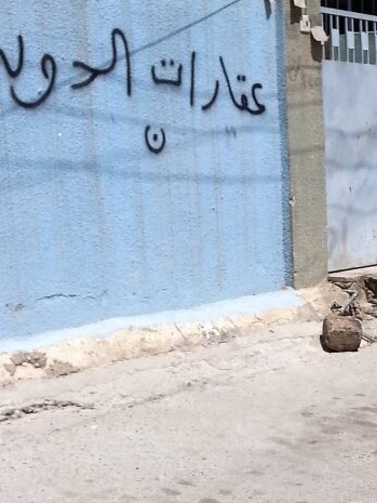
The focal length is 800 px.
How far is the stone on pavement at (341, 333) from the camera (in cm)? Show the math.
Edge pixels: (320, 333), (362, 334)
True size: about 28.8 cm
Size in the image = sqrt((362 - 320)^2 + (334 - 333)^2) = 42 px
Depth = focal length * true size / size in the image = 800 * 28.8 / 42 = 548.6 cm
